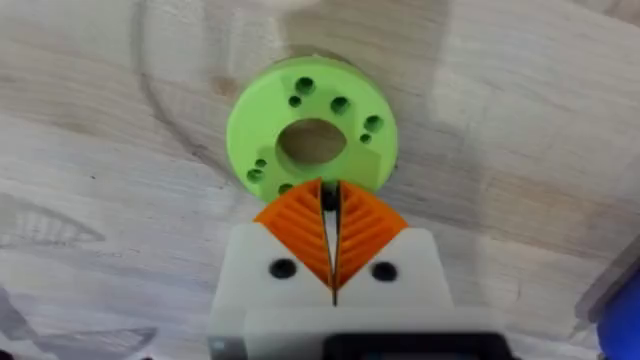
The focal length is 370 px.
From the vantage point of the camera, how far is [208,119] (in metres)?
0.20

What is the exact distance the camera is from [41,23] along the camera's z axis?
0.18 meters

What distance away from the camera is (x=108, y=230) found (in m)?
0.24

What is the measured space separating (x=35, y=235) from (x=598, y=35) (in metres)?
0.35

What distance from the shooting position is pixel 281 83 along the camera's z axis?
171mm

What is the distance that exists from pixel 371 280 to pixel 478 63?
12.4cm

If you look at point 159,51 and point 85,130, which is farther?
point 85,130

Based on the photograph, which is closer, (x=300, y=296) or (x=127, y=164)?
(x=300, y=296)

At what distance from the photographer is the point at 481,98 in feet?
0.64

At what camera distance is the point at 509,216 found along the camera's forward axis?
9.31 inches

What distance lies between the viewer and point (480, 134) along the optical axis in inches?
8.12

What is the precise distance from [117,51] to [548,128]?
0.764 feet

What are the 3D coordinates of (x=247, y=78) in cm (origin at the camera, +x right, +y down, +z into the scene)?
(-4.0, -5.0, 19.0)

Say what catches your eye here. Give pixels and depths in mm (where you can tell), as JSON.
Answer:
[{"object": "small dark screw", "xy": [328, 197]}, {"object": "round green disc", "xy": [312, 140], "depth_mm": 207}]

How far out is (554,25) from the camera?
176 millimetres

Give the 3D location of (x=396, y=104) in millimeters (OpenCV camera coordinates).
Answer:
(39, -38, 197)

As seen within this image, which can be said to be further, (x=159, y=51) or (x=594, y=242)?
(x=594, y=242)

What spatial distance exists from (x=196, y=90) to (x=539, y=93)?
182 millimetres
